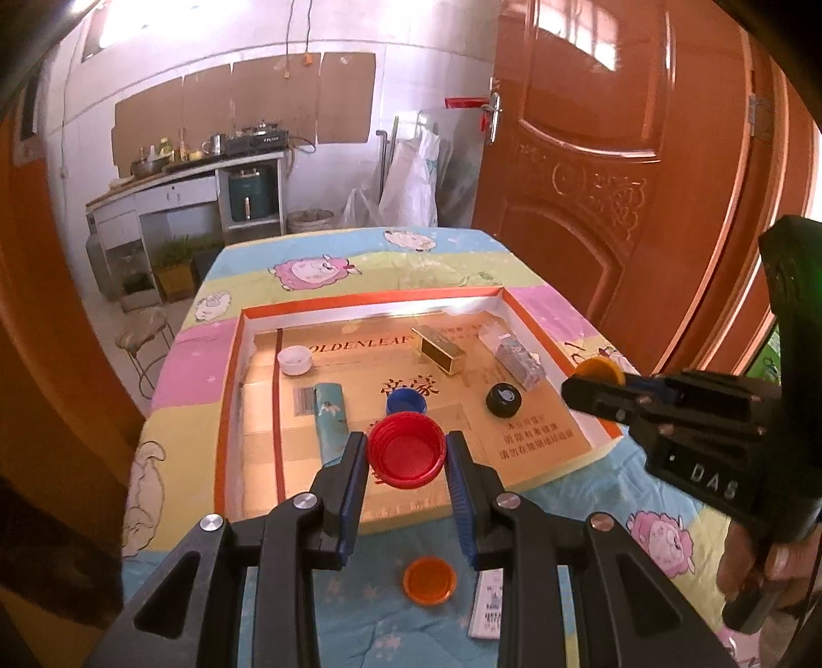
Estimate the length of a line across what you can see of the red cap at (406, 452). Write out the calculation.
Physical span ~ 2.9 cm
Opposite edges: (406, 411), (406, 488)
Span in the image = 488 - 411 = 77 px
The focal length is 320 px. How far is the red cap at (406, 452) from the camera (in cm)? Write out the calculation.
Depth = focal length * physical span / span in the image = 320 * 2.9 / 77 = 12.1 cm
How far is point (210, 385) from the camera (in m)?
0.250
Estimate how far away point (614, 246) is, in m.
0.549
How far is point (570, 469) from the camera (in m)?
0.208
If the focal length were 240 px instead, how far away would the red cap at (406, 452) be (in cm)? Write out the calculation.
Depth = focal length * physical span / span in the image = 240 * 2.9 / 77 = 9.0 cm
